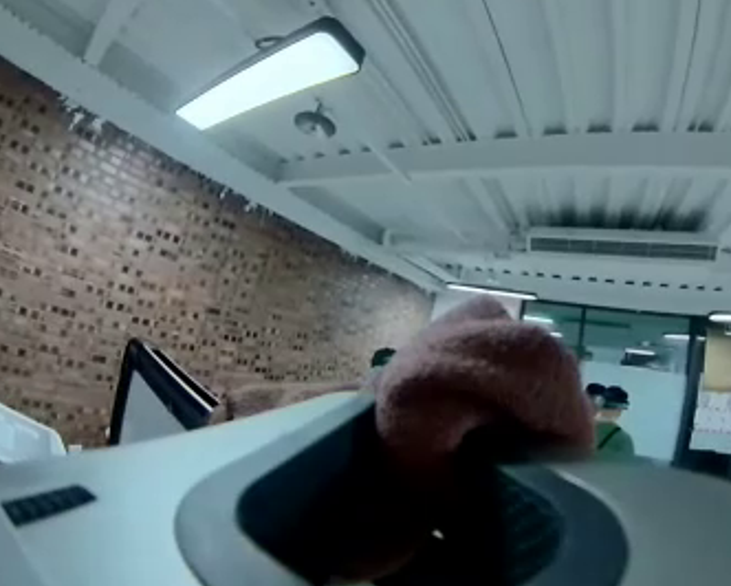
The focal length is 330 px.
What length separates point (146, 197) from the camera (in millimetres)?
1928

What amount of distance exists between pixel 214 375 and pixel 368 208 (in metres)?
2.018

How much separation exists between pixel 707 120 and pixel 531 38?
3.056ft

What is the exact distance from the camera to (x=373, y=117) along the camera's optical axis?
68.65 inches

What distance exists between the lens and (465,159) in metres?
1.697

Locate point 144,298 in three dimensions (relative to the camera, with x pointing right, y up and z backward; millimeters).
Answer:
(-1461, -74, -2049)

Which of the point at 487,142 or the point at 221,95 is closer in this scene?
the point at 221,95

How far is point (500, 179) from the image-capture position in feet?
6.680

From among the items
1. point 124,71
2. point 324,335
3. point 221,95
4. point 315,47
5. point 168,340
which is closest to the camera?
point 315,47

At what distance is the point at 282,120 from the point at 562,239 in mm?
2133

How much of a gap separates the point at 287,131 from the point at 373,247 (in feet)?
6.114

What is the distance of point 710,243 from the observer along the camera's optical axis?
4.898ft

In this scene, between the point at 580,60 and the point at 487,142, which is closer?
the point at 580,60

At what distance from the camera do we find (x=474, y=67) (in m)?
1.155

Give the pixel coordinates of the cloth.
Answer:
(483, 388)

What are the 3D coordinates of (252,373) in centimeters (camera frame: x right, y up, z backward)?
(-96.4, -69.4, -283.0)

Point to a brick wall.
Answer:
(36,252)

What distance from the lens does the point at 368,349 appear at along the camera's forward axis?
4.085m

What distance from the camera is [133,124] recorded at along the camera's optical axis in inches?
68.13
